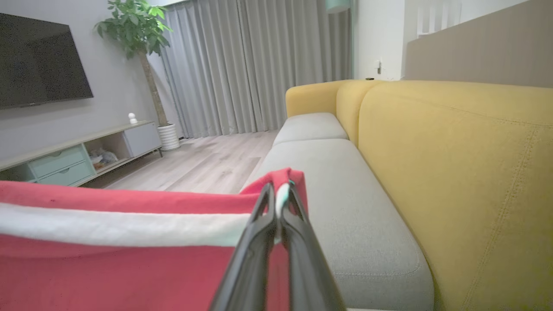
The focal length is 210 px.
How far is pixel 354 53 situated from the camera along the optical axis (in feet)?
9.575

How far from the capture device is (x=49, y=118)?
191.3 centimetres

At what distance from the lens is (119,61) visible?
8.846 feet

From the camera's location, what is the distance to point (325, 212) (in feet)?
2.103

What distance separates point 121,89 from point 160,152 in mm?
918

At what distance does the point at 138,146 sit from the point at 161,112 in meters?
0.800

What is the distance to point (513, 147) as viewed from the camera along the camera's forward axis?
31.8 cm

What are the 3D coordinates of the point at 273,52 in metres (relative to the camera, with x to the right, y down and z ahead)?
(-0.049, -1.816, 3.190)

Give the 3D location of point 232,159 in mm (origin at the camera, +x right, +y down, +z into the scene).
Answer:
(-504, -161, 2454)

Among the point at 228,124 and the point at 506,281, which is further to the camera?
the point at 228,124

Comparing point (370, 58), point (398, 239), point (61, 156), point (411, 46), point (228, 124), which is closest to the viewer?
point (398, 239)

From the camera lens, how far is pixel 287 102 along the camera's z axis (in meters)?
2.674

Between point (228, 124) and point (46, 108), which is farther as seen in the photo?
point (228, 124)

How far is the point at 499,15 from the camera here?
2.020 ft

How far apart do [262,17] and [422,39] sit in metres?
2.635

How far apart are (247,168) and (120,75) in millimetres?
2203

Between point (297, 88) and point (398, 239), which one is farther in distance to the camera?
point (297, 88)

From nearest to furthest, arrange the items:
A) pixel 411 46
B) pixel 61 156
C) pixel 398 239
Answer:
pixel 398 239 < pixel 411 46 < pixel 61 156

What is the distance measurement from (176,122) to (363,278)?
394.9cm

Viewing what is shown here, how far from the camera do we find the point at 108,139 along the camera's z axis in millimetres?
2383

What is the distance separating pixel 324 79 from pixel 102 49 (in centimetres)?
290.7

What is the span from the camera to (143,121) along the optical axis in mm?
2755

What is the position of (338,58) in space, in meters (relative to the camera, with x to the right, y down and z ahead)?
(0.908, -1.688, 3.104)
